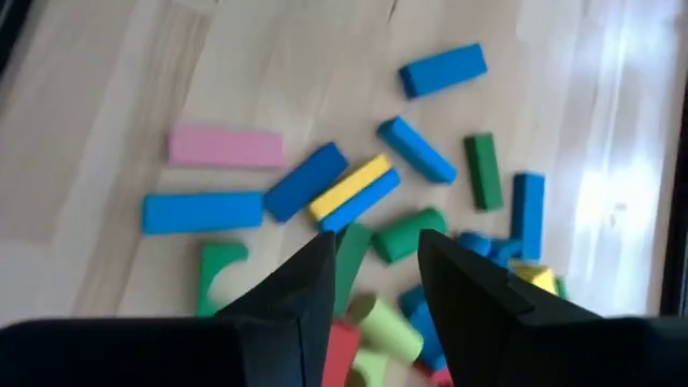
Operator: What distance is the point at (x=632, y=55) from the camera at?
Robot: 46.4 centimeters from the camera.
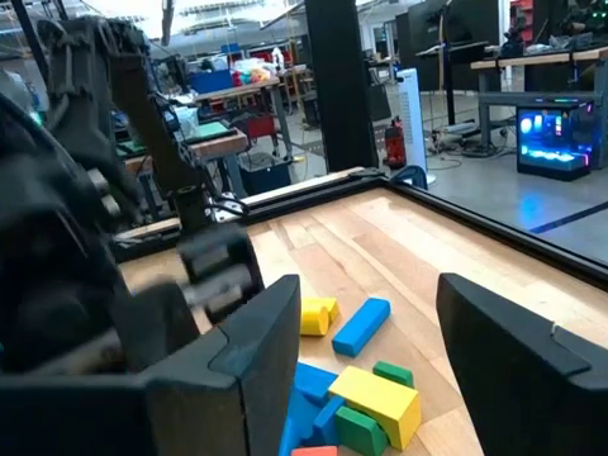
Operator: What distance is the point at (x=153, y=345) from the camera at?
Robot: 17.4 centimeters from the camera.
